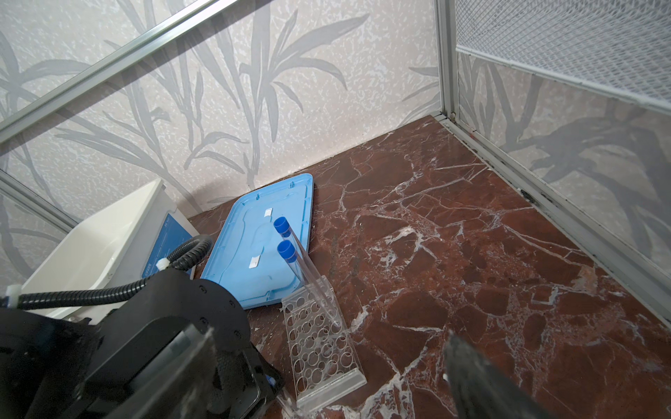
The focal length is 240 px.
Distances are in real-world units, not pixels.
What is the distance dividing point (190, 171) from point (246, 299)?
0.47m

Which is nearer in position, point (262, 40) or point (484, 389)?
point (484, 389)

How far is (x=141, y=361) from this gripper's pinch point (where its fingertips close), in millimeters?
107

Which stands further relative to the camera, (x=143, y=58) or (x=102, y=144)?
(x=102, y=144)

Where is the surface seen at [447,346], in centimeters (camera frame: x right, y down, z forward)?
(4.7, 5.0, 9.2)

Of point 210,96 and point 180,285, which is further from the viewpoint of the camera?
point 210,96

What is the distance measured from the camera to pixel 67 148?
64.3 centimetres

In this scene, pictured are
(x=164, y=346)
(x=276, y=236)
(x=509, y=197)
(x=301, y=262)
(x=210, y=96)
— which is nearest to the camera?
(x=164, y=346)

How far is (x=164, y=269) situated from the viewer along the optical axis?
0.15 m

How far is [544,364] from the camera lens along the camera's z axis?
9.00 inches

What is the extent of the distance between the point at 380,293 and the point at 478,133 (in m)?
0.46

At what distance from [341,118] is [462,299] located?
51.1 cm

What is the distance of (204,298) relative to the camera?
0.16 meters

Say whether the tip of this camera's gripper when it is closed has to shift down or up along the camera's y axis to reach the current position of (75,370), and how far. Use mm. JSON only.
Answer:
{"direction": "down", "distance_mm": 35}

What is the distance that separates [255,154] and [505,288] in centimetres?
63.8

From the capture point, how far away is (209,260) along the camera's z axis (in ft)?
1.74

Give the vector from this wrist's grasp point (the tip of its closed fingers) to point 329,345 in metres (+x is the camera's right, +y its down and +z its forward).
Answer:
(0.005, 0.119, 0.224)

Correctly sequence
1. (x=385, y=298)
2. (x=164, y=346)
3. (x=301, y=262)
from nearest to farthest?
(x=164, y=346), (x=301, y=262), (x=385, y=298)

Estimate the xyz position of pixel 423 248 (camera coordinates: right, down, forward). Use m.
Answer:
(0.149, 0.054, 0.363)

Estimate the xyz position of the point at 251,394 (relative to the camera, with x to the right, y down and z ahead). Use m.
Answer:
(-0.067, 0.154, 0.212)

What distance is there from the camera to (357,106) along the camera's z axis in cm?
63.6

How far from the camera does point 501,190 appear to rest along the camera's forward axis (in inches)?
14.87

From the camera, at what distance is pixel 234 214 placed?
2.094 ft

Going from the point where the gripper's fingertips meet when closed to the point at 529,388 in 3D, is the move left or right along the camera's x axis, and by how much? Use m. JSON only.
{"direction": "right", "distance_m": 0.192}

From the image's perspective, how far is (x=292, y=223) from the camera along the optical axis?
1.719ft

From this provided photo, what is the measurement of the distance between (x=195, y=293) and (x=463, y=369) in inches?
5.96
